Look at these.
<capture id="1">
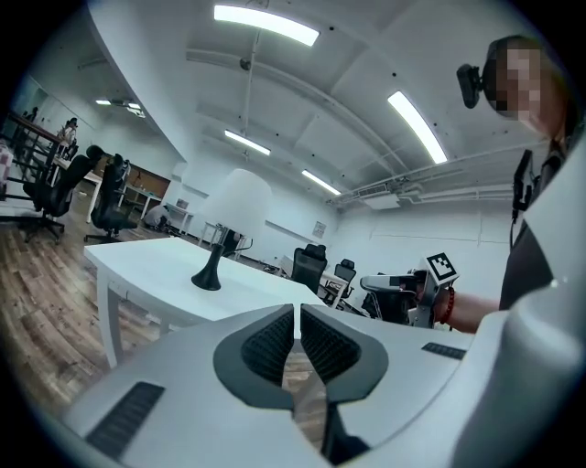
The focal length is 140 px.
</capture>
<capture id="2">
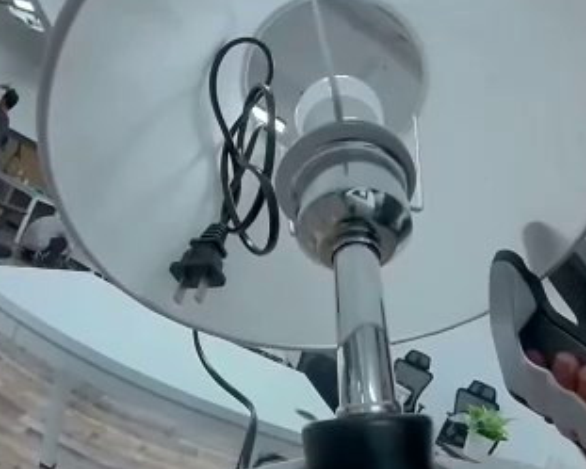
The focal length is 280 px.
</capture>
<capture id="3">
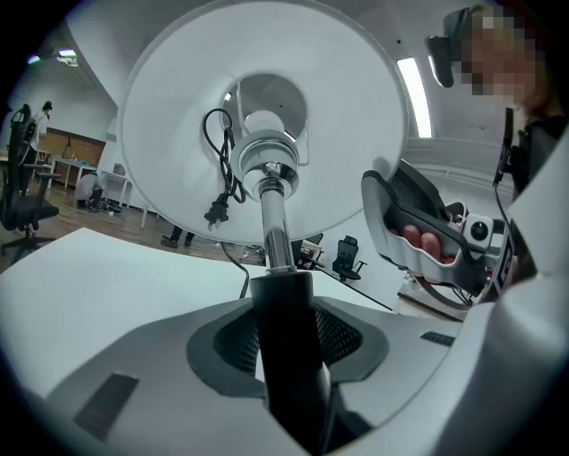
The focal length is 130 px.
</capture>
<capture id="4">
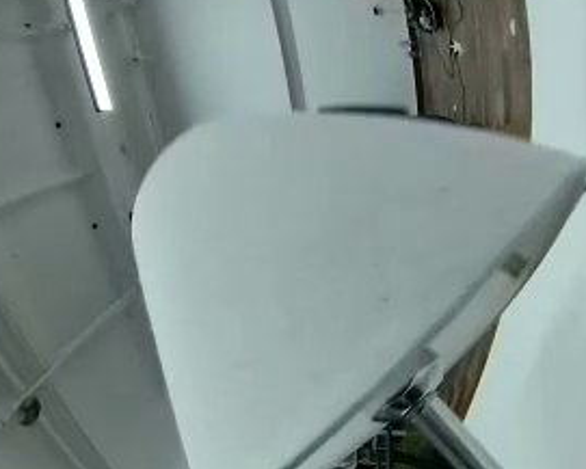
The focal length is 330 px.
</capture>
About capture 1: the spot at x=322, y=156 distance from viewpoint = 3.42 m
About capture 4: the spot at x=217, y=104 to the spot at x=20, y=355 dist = 3.52 m
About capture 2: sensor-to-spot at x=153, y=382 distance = 0.45 m
